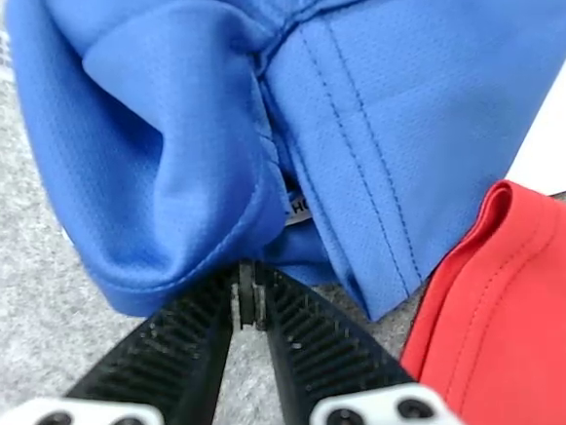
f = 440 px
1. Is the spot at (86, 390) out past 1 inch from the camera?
yes
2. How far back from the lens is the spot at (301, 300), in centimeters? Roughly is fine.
11 centimeters
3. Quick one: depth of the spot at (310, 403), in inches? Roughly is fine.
3 inches
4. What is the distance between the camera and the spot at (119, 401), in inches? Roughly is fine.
3 inches
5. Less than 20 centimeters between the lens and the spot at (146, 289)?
yes
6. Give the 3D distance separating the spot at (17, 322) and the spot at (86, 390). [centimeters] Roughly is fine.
8 centimeters
